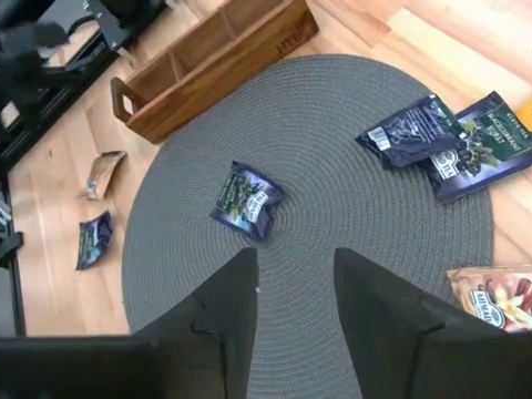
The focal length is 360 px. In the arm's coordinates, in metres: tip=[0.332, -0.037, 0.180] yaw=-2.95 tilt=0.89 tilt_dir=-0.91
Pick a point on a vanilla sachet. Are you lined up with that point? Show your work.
Vanilla sachet: at (518, 294)
Going straight down, the gripper lands at: (406, 317)
Offset right in the image ≈ 0.072 m
Offset up in the image ≈ 0.011 m
Image right, in the arm's axes = (cos(yaw), sin(yaw)) = (cos(-2.95), sin(-2.95)) = (-0.982, -0.190)
Image up, in the arm's axes = (-sin(yaw), cos(yaw)) = (0.190, -0.982)
Move = offset right × image right + offset up × image up = 0.072 × (-0.982, -0.190) + 0.011 × (0.190, -0.982) = (-0.069, -0.024) m
Target = tip + move = (0.332, -0.037) + (-0.069, -0.024) = (0.263, -0.061) m
Length of the move = √((-0.069)² + (-0.024)²) = 0.073 m
Lined up (within 0.02 m)? 0.073 ≥ 0.02, so no
